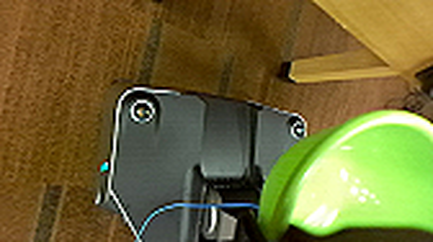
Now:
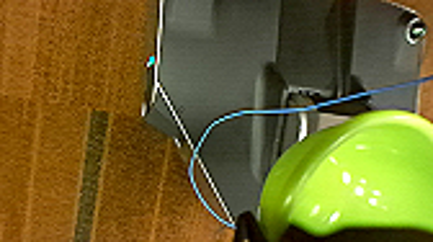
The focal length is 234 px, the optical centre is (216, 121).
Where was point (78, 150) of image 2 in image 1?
[30, 221]
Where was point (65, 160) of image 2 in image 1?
[17, 232]
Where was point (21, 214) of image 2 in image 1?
out of view
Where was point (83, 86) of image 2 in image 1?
[40, 165]
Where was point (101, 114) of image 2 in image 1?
[55, 188]
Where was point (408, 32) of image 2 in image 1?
[292, 131]
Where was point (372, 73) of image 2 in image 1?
[269, 161]
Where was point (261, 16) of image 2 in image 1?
[189, 133]
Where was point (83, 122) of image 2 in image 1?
[37, 196]
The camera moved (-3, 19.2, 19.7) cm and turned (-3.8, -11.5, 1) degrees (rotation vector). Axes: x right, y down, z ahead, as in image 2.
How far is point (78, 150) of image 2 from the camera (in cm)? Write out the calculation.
Same point in image 1: (30, 221)
Lens distortion: small
Corrected for the turn = (30, 221) rotated by (3.8, 11.5, -1) degrees = (101, 195)
Disparity in y = 195 − 150 = 45 px
Pixels from centre = 195 − 121 = 74 px
Depth = (focal length × move down − pixels from centre × move ahead) ÷ disparity = (234 × 19.2 − 74 × 19.7) ÷ 45 = (4492.8 − 1457.8) ÷ 45 = 3035 ÷ 45 = 67.4 cm
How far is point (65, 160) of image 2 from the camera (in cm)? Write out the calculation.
Same point in image 1: (17, 232)
Lens distortion: small
Corrected for the turn = (17, 232) rotated by (3.8, 11.5, -1) degrees = (92, 203)
Disparity in y = 203 − 160 = 43 px
Pixels from centre = 203 − 121 = 82 px
Depth = (focal length × move down − pixels from centre × move ahead) ÷ disparity = (234 × 19.2 − 82 × 19.7) ÷ 43 = (4492.8 − 1615.4) ÷ 43 = 2877.4 ÷ 43 = 66.9 cm
